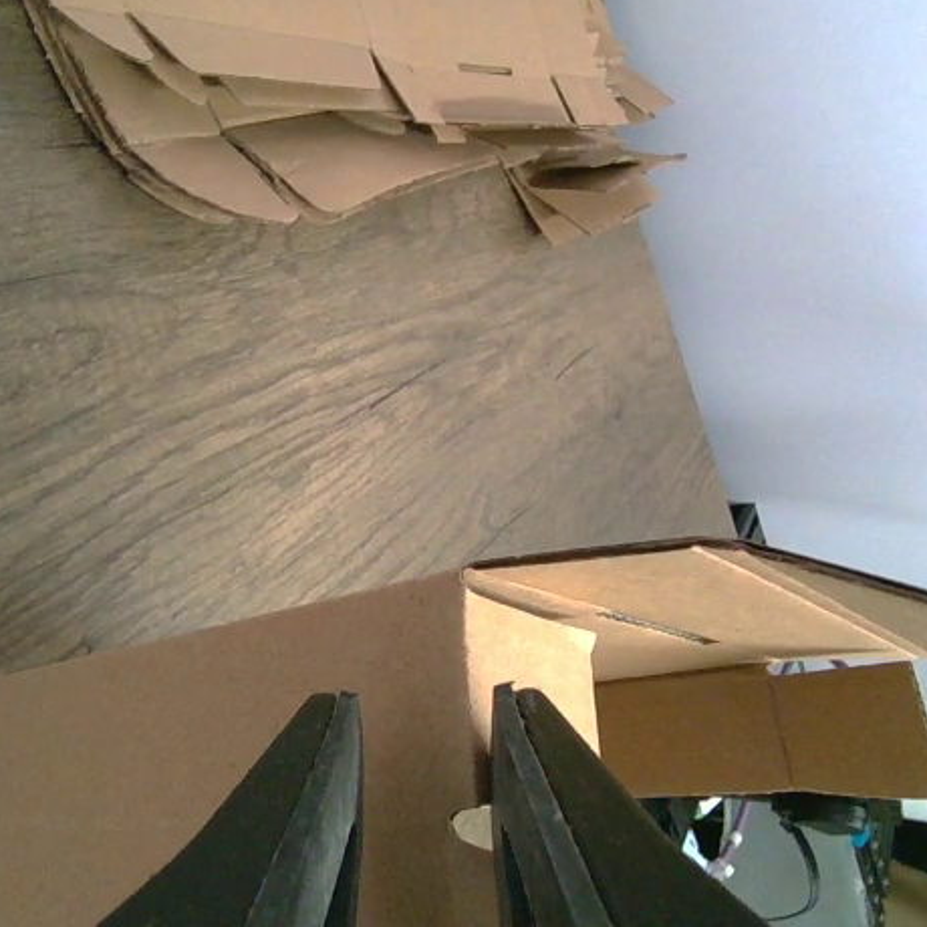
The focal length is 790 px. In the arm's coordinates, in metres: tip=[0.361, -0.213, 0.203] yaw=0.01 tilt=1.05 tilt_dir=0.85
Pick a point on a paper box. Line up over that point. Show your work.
Paper box: at (31, 795)
Where the gripper would land: (365, 733)
Error right in the image ≈ -0.001 m
Error up in the image ≈ -0.016 m
Image right, in the arm's axes = (cos(yaw), sin(yaw)) = (cos(0.01), sin(0.01)) = (1.000, 0.010)
Image up, in the arm's axes = (-sin(yaw), cos(yaw)) = (-0.010, 1.000)
Move = error right * image right + error up * image up = -0.001 * (1.000, 0.010) + (-0.016) * (-0.010, 1.000) = (-0.001, -0.016) m
Goal = tip + move = (0.361, -0.213) + (-0.001, -0.016) = (0.360, -0.229) m
Length of the move = sqrt((-0.001)^2 + (-0.016)^2) = 0.016 m
Lined up before the move (within 0.02 m)? 0.016 < 0.02, so yes
